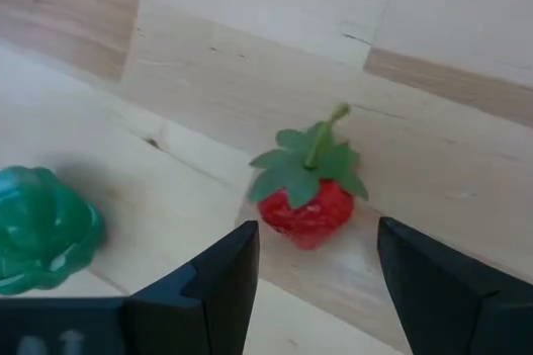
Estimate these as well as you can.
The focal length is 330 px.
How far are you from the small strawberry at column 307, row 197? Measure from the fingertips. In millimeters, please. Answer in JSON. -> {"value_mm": 14}
